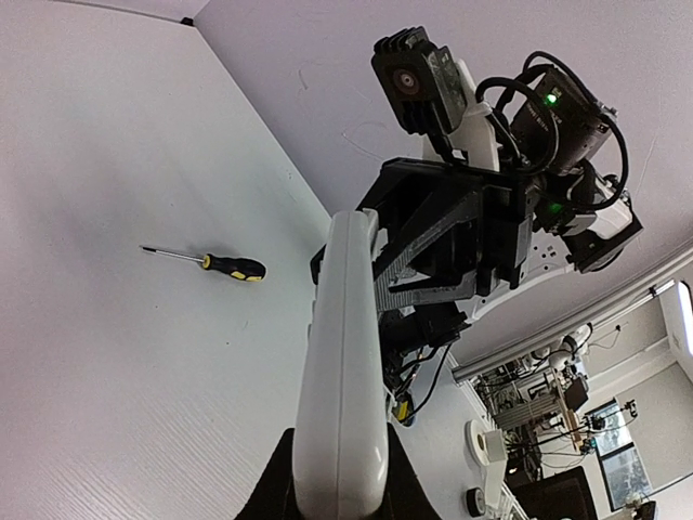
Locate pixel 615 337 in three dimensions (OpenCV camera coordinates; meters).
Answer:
(3.709, 1.114, 3.851)

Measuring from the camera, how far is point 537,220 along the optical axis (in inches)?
10.58

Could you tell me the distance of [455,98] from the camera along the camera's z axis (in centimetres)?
16.6

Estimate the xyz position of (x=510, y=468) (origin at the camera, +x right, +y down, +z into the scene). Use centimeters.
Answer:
(131.8, 162.5, 225.7)

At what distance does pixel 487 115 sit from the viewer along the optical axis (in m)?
0.177

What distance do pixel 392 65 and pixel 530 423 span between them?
3.438 meters

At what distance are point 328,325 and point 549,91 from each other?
0.221 metres

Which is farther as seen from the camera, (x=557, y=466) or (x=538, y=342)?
(x=557, y=466)

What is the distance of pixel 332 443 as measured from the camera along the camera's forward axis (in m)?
0.054

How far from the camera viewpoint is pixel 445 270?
19.4cm

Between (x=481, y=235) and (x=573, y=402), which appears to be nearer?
(x=481, y=235)

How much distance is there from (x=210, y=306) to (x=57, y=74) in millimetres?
339

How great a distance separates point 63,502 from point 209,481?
0.130 m

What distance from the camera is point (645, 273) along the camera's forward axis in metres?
0.618

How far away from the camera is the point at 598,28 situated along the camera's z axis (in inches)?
19.21

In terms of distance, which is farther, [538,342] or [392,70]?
[538,342]

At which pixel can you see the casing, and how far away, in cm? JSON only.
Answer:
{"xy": [344, 367], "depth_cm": 7.1}

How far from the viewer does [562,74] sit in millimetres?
198
